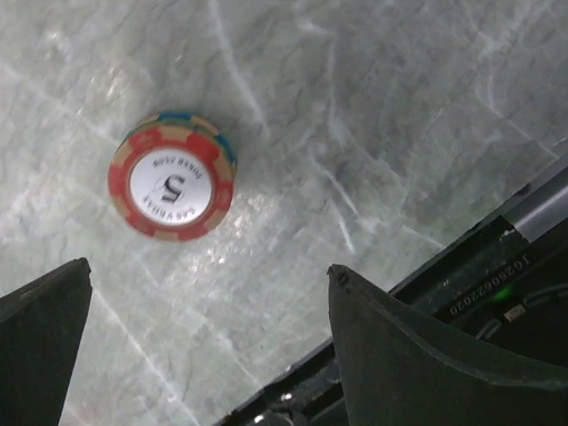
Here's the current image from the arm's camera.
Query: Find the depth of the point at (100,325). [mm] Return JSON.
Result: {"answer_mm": 195}
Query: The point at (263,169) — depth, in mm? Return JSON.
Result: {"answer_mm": 166}
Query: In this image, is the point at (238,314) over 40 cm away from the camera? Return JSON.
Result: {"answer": false}
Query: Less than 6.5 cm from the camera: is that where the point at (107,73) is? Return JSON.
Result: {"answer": false}
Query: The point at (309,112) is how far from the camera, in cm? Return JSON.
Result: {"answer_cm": 15.8}
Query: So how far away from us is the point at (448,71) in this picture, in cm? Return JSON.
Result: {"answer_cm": 15.5}
